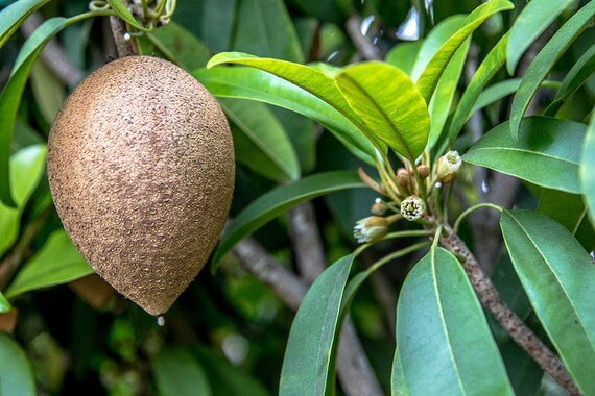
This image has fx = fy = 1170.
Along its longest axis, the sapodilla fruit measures 8.2 centimeters.
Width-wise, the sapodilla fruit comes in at 5.8 centimeters.
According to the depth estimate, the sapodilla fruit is 36.2 centimeters from the camera.
